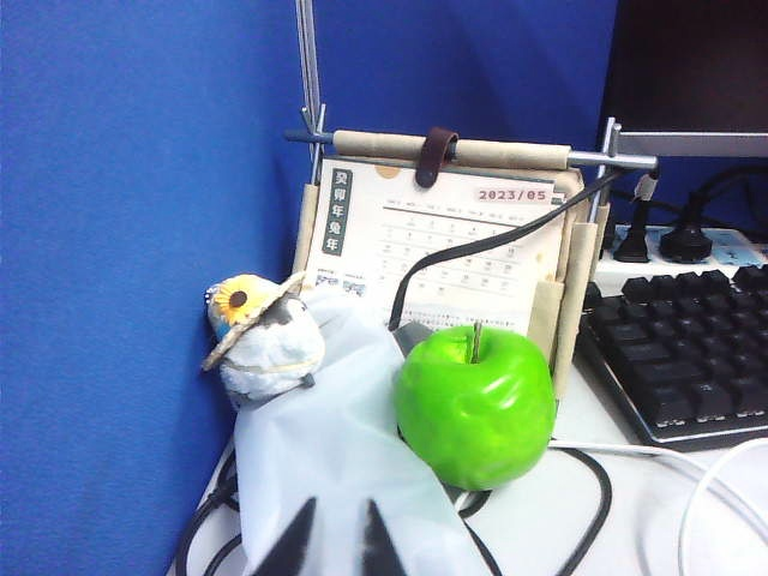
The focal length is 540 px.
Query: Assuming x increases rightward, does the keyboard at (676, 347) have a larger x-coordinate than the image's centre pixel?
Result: Yes.
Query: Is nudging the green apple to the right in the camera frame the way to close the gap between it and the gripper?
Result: No.
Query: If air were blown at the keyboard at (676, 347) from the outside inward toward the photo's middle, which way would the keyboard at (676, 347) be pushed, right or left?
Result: Left.
